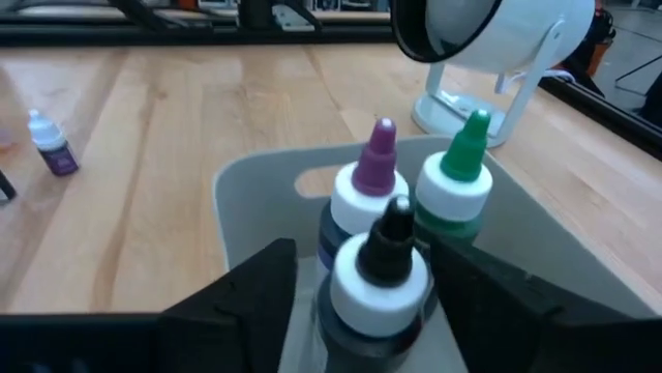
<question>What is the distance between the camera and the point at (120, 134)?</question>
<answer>Around 0.300 m.</answer>
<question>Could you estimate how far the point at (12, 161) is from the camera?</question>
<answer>Close to 0.261 m.</answer>
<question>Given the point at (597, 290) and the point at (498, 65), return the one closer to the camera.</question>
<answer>The closer one is the point at (597, 290).</answer>
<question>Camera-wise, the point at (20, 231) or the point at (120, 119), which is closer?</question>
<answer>It looks like the point at (20, 231) is nearer.</answer>
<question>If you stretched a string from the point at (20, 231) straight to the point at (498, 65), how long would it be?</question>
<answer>Roughly 0.365 m in a straight line.</answer>
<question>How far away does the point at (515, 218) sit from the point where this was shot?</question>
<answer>I'd estimate 0.148 m.</answer>
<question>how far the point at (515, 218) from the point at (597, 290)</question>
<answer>Straight line: 0.040 m.</answer>
